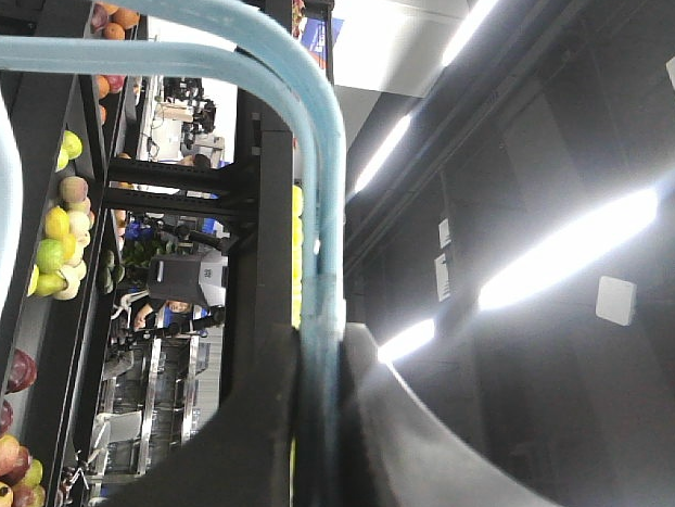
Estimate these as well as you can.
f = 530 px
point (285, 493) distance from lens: 0.06 m
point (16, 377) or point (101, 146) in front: point (16, 377)
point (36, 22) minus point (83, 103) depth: -0.20 m
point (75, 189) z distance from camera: 1.47 m
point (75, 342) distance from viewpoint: 1.57 m
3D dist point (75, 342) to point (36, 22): 0.87 m
